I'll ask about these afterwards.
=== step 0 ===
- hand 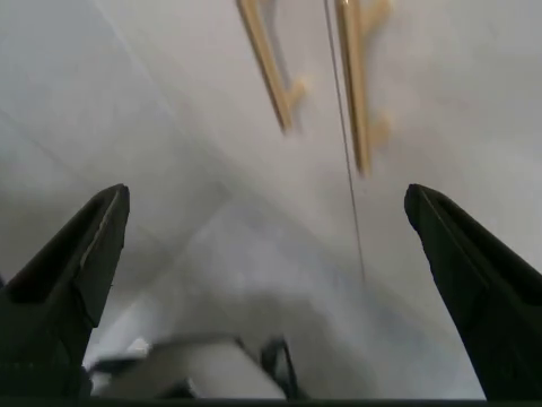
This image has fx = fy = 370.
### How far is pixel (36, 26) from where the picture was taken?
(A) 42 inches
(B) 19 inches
B

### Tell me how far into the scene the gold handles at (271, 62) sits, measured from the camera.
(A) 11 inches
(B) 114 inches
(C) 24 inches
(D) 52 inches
A

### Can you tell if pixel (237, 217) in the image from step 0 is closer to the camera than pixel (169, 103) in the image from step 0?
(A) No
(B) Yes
A

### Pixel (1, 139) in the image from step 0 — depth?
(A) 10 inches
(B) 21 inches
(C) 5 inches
B

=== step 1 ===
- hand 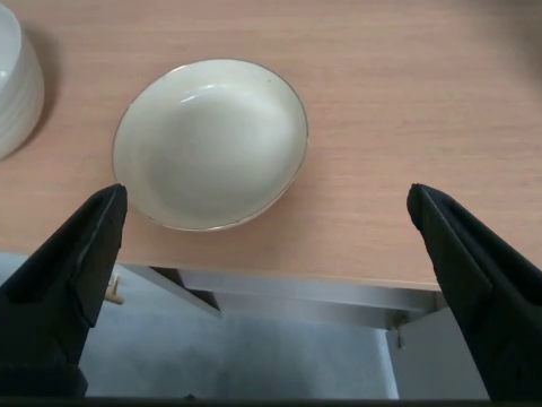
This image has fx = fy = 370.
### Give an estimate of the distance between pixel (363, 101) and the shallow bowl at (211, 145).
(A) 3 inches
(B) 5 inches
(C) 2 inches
B

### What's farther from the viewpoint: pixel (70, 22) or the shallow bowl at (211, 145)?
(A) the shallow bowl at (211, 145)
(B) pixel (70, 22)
B

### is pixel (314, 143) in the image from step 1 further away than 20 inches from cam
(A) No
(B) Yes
A

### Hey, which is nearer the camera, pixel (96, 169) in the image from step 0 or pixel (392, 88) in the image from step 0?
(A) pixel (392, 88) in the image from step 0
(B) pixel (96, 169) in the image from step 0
A

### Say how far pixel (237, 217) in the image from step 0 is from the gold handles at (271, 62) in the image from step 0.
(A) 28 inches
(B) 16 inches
A

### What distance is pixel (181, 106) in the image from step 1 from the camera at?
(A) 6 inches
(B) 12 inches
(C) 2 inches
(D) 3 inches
B

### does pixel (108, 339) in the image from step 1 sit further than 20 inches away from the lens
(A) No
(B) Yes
B

